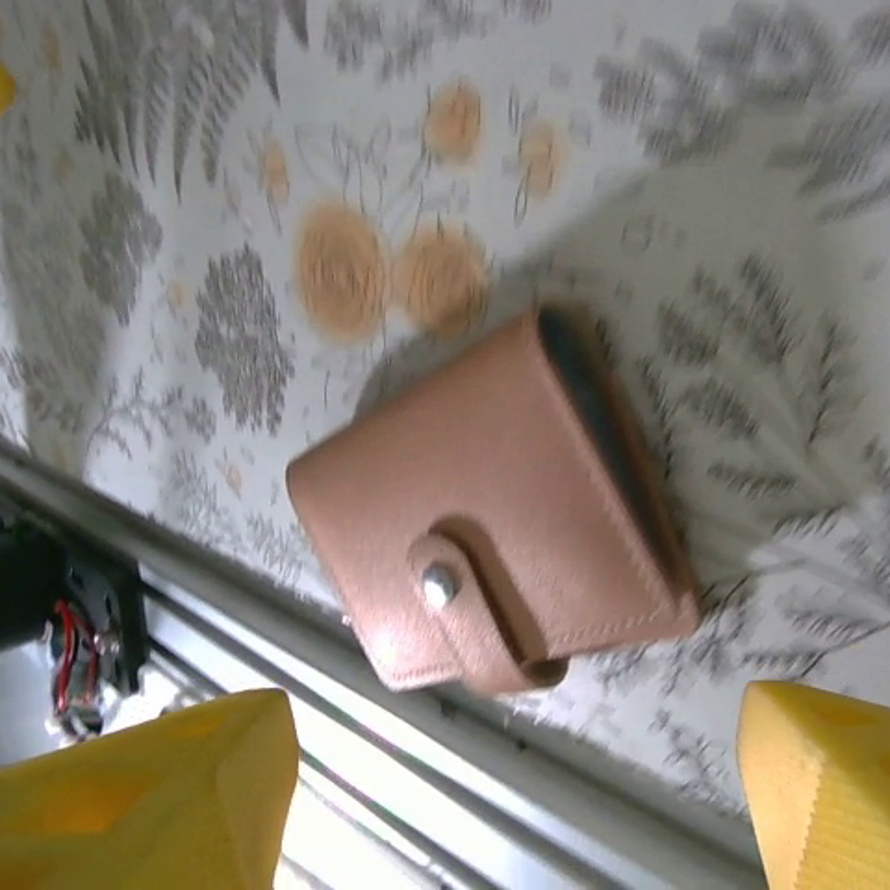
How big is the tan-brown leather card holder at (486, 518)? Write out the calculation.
True size ≈ 7.8 cm
Edges: (424, 378), (561, 675)
Size in pixels = √((561 − 424)² + (675 − 378)²) = 327 px
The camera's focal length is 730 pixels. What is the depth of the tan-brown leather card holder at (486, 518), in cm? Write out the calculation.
Distance from the camera = focal length × true size ÷ size in pixels = 730 × 7.8 ÷ 327 = 17.4 cm
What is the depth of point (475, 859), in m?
0.227
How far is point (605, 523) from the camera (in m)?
0.146
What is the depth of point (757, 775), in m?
0.088
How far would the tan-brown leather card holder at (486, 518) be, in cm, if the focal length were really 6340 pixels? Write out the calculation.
Distance from the camera = focal length × true size ÷ size in pixels = 6340 × 7.8 ÷ 327 = 151.2 cm
